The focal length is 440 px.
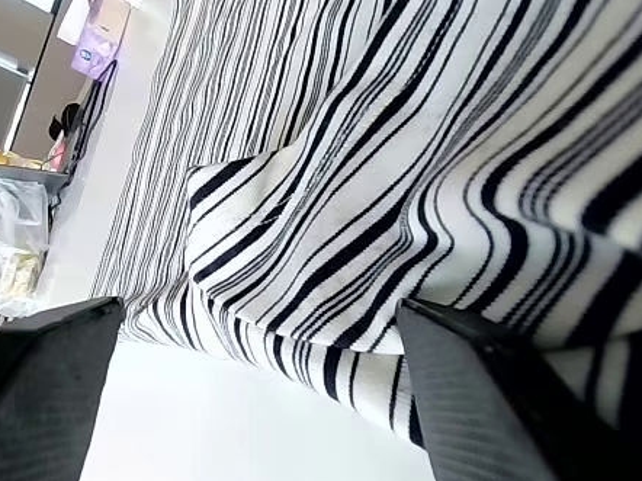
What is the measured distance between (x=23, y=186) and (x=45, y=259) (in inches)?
6.97

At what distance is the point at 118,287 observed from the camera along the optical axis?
0.927 feet

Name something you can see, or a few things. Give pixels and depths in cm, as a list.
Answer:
- striped cloth (445, 138): 11.5 cm

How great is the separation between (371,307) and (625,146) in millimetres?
58

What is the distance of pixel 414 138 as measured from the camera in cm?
12.2

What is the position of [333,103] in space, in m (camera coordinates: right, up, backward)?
(0.003, 0.043, -0.148)

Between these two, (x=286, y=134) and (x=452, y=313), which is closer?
(x=452, y=313)

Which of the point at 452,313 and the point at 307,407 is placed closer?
the point at 452,313

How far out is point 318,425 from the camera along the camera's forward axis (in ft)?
0.384

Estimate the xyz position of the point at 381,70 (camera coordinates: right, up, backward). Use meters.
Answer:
(0.017, 0.050, -0.140)

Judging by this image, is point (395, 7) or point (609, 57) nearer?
point (609, 57)

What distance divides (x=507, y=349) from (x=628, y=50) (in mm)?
65

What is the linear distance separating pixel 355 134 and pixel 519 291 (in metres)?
0.068

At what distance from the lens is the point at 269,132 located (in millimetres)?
189

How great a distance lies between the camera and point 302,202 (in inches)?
5.55

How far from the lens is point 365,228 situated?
0.398 ft

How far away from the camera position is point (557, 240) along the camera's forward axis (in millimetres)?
89

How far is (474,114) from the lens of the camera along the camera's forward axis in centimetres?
11.3
